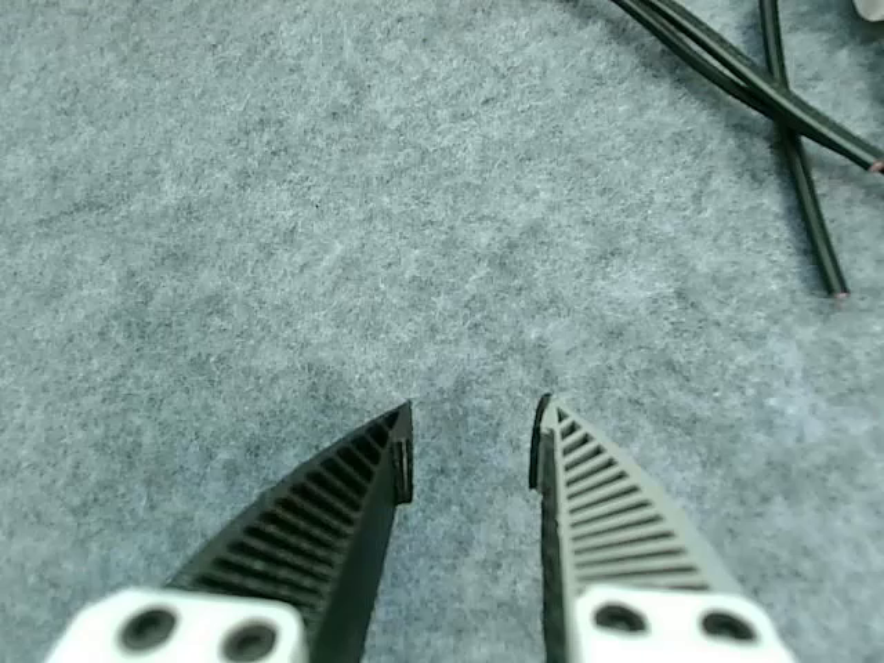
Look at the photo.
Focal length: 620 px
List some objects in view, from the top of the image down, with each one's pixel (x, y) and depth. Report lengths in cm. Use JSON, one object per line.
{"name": "black wire", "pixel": [808, 122], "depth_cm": 14.3}
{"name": "black wire", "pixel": [794, 155], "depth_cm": 14.9}
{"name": "white plastic object", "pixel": [613, 623], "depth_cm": 7.7}
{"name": "white plastic object", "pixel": [130, 625], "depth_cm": 7.2}

